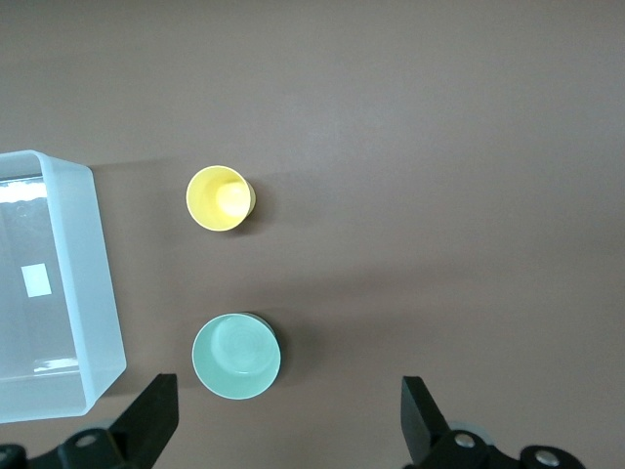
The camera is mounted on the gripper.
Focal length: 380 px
The distance from the camera to the surface at [564, 407] is 21.3 in.
The estimated depth of the surface at [479, 134] from the camera is 19.6 in.
As the crow flies, the surface at [591, 316] to the surface at [602, 201] is 6.3 in.
